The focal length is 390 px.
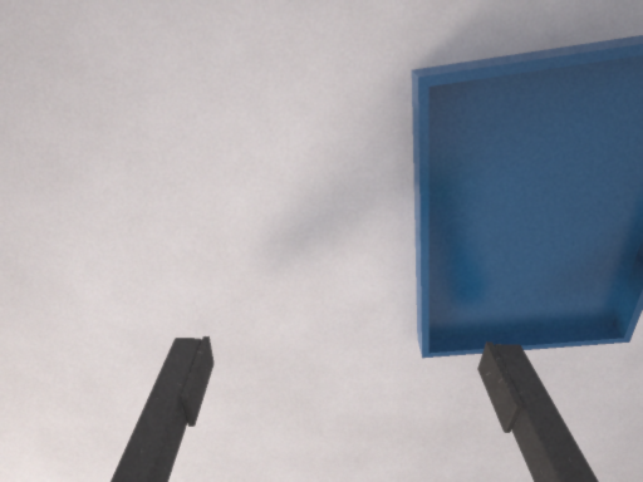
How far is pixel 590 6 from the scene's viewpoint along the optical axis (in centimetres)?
9.6

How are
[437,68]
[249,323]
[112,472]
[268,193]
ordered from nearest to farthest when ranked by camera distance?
[437,68], [268,193], [249,323], [112,472]

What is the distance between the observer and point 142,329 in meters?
0.16

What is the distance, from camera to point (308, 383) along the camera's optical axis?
177 mm

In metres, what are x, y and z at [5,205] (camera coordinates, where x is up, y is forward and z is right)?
(0.012, 0.131, -0.105)

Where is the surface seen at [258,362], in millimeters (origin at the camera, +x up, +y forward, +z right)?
(-53, 170, -28)

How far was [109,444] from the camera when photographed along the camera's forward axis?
8.25 inches

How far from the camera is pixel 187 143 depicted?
4.63 inches

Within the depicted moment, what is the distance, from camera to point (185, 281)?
0.15 meters

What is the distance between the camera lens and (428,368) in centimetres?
16.9

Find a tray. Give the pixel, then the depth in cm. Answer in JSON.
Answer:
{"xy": [529, 198], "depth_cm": 12.1}

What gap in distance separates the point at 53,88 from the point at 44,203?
40 mm

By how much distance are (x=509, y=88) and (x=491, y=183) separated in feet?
0.09

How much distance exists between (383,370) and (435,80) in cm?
12.2

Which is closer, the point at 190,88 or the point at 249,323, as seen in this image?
the point at 190,88

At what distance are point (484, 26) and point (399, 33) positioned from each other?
0.069 ft

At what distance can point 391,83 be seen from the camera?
107 millimetres

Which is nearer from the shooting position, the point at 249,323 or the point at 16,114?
the point at 16,114
